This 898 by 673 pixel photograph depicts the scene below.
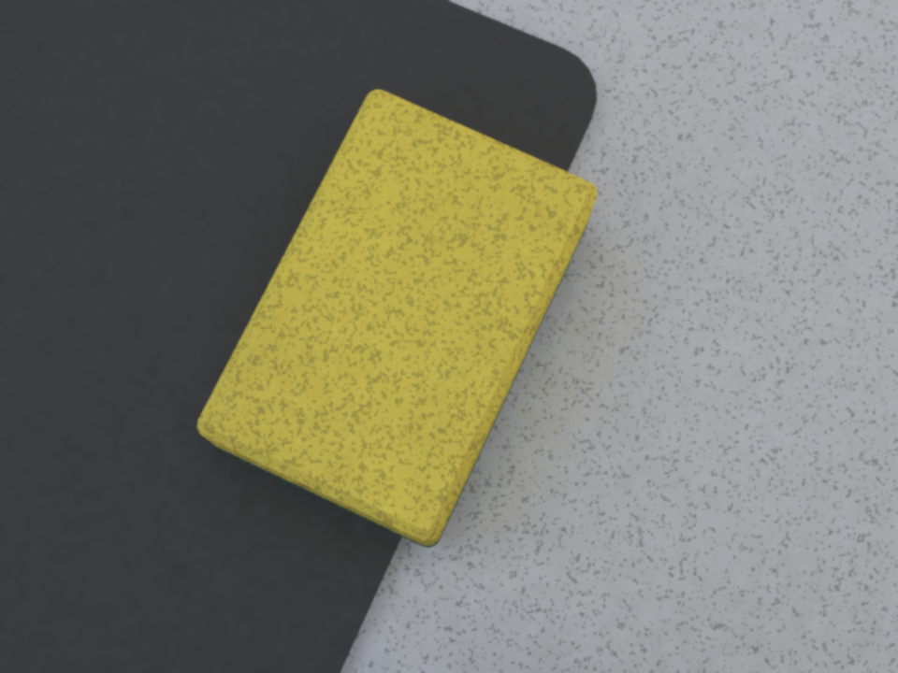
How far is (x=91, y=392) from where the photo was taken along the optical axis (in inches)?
11.77

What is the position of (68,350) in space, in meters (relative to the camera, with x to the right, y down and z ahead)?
(-0.088, 0.003, 0.301)

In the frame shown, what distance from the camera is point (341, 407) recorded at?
27.4 cm

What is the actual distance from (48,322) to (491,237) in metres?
0.106

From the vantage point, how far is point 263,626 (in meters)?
0.287

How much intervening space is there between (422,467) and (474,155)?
2.74 inches

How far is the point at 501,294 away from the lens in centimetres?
27.9

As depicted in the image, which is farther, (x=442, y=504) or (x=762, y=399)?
(x=762, y=399)

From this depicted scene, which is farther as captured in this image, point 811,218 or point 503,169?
point 811,218

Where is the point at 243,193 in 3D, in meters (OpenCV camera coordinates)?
(-0.049, -0.034, 0.310)

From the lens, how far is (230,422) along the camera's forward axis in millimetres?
273

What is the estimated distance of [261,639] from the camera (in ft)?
0.941

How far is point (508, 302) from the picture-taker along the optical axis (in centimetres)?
27.9

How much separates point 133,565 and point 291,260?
7.7 centimetres

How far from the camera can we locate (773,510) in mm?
296

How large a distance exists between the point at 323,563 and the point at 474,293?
0.228ft

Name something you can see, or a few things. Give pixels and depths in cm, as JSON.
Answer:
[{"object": "sponge", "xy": [399, 317], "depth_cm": 27.8}]

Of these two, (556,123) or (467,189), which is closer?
(467,189)
